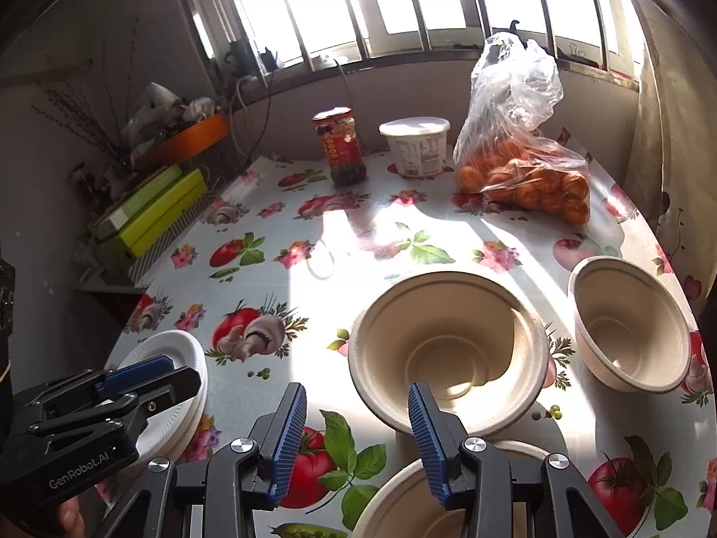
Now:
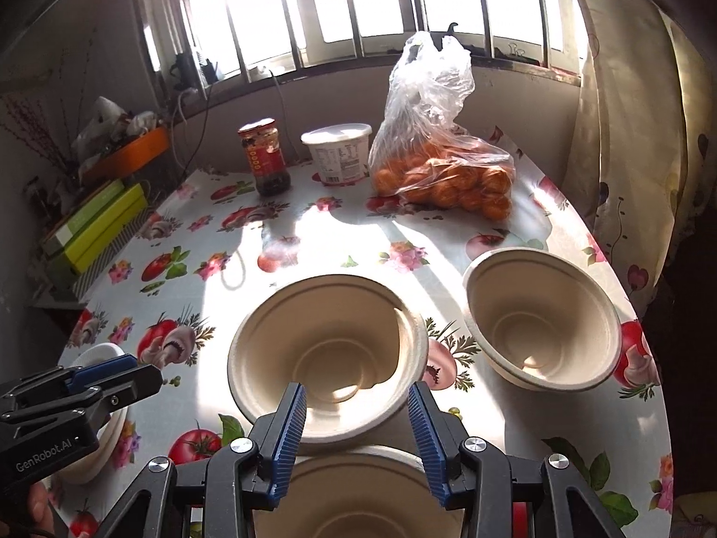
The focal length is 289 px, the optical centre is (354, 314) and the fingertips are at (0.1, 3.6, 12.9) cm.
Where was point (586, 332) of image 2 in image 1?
[660, 340]
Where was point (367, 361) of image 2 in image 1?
[478, 358]
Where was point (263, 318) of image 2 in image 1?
[380, 312]
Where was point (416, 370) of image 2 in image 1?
[540, 369]
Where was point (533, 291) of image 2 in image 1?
[618, 299]
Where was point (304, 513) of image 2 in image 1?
[415, 512]
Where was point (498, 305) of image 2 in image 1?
[590, 310]
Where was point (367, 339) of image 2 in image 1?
[478, 337]
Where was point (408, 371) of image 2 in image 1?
[531, 370]
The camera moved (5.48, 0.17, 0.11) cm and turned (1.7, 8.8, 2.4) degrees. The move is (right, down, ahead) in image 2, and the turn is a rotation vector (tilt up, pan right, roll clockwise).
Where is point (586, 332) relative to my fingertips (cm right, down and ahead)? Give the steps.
Same point in image 1: (660, 340)
Lens distortion: too large to triangulate
Depth by eye ≈ 17.5 cm
Right of the camera ≈ 18.5 cm
Down from the camera ≈ 1.4 cm
From the fingertips = (right, down, depth) - fingertips = (18.5, 1.4, 17.5) - (0.1, 3.6, 12.9) = (18.4, -2.2, 4.6) cm
Between the fingers? no
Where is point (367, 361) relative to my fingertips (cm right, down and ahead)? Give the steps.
Same point in image 1: (478, 358)
Lens distortion: too large to triangulate
Depth by eye ≈ 21.8 cm
Right of the camera = (x - centre x) · depth / focal length = (367 - 354) · 21.8 / 289 = 1.0 cm
Down from the camera = (y - centre y) · depth / focal length = (361 - 314) · 21.8 / 289 = 3.5 cm
From the fingertips = (right, down, depth) - fingertips = (1.0, 3.5, 21.8) - (0.1, 3.6, 12.9) = (0.9, -0.1, 8.9) cm
Between the fingers? no
